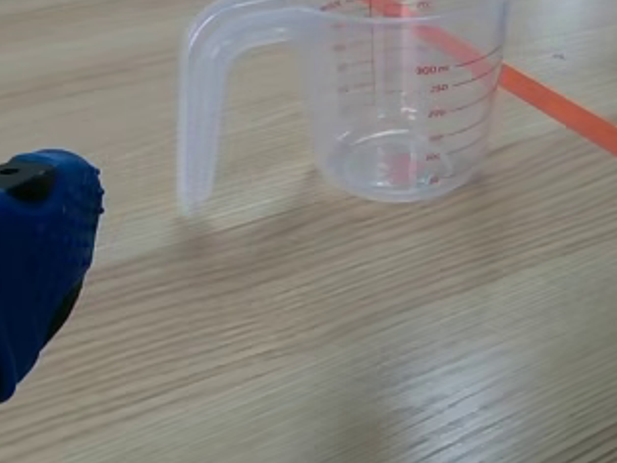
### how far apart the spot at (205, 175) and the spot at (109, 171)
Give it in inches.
roughly 2.4 in

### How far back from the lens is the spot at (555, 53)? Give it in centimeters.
Depth: 44.6 cm.

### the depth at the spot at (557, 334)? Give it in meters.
0.261 m.

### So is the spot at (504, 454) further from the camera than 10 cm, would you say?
Yes.

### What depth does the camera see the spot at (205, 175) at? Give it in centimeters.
The depth is 32.4 cm.

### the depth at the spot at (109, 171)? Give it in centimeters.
Around 36.0 cm.

